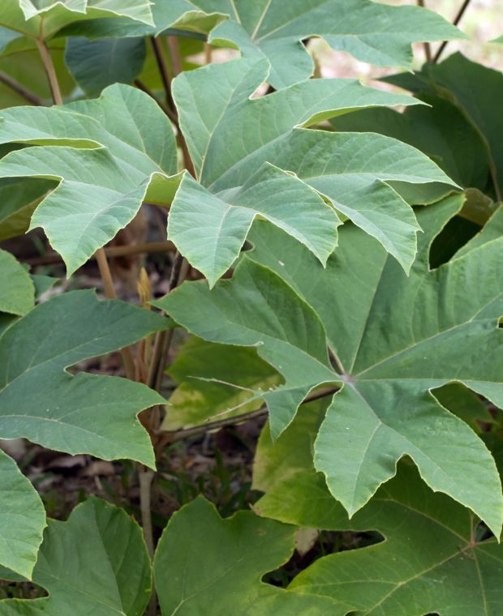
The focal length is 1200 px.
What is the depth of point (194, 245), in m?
0.987
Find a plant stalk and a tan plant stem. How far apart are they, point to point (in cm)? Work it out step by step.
Plant stalk: at (113, 295), depth ≈ 130.6 cm
Tan plant stem: at (112, 251), depth ≈ 147.9 cm
Difference in the image plane ≈ 6.0 cm
Depth difference = 147.9 − 130.6 = 17.3 cm
Total distance = √(difference in the image plane² + depth difference²) = √(6.0² + 17.3²) = 18.3 cm
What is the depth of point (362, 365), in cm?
118.3
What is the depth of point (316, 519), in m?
1.163
